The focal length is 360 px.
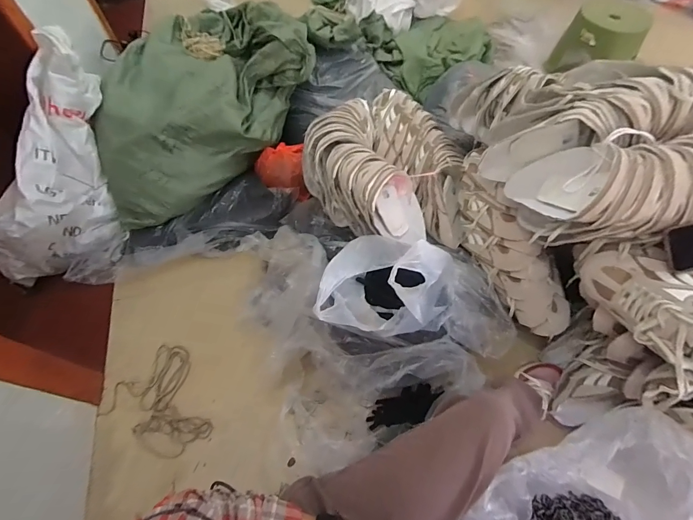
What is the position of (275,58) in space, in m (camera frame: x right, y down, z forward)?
(-0.231, -0.653, 1.160)

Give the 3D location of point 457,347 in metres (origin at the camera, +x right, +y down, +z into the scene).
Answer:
(0.250, 0.196, 0.805)

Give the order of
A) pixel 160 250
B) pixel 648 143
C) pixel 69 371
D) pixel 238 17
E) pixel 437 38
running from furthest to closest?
pixel 437 38 → pixel 238 17 → pixel 160 250 → pixel 69 371 → pixel 648 143

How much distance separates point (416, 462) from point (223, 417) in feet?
1.916

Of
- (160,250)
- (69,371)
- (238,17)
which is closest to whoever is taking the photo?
(69,371)

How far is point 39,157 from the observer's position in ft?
3.002

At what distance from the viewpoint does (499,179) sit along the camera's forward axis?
0.798 meters

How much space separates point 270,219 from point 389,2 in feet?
3.968

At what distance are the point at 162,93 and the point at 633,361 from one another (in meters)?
1.434

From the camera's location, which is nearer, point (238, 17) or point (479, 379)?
point (479, 379)

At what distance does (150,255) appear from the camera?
1.125 m

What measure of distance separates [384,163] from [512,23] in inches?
51.71

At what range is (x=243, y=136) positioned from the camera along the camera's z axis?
3.628 ft

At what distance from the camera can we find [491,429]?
502mm

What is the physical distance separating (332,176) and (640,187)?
603 mm

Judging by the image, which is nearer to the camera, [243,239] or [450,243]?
[450,243]

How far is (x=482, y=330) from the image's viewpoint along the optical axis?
2.777 feet

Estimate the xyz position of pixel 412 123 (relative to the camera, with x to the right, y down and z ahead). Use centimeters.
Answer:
(18.6, -38.3, 100.2)

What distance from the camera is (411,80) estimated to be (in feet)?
4.505

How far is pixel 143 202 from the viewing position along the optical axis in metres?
1.127

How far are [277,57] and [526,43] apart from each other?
1165 millimetres

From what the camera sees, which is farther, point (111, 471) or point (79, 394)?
point (79, 394)

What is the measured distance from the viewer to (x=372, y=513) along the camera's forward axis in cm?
50.1
